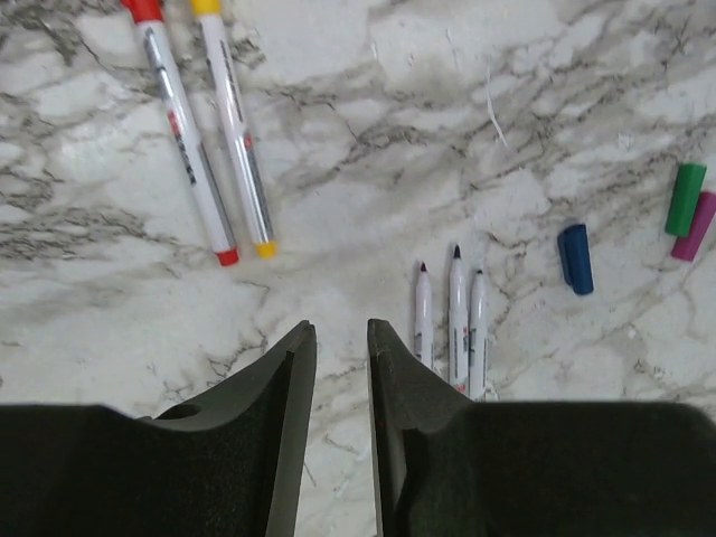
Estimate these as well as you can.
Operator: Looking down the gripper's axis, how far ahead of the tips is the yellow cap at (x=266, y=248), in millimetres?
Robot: 56mm.
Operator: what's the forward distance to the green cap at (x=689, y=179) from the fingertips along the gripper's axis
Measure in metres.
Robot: 0.115m.
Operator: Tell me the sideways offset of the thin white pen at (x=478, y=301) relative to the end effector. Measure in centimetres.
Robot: 7.1cm to the right.
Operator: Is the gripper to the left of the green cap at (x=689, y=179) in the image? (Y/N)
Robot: Y.
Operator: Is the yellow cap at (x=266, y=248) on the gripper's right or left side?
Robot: Left.
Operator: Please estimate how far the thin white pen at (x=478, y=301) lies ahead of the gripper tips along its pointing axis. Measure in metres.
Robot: 0.060m.
